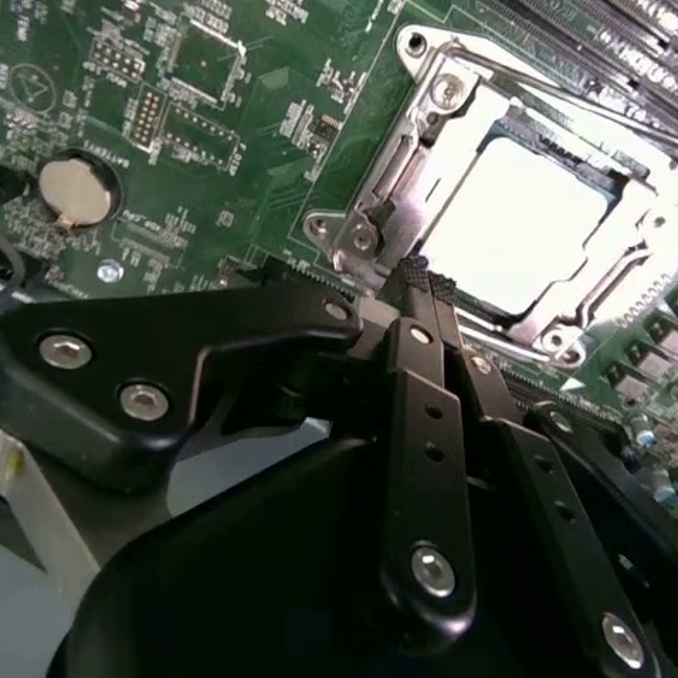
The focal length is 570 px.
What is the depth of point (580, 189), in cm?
15.0
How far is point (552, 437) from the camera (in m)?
0.112
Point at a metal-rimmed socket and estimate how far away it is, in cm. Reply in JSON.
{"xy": [389, 180], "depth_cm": 15.3}
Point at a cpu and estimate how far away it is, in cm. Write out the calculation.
Position in the image: (517, 231)
Edge pixels: (475, 296), (557, 165)
Apparent size = sqrt((557 - 475)**2 + (296 - 165)**2) = 155 px
Physical size ~ 4.3 cm
Distance = focal length * physical size / apparent size = 570 * 4.3 / 155 = 15.8 cm
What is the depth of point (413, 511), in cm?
6.9
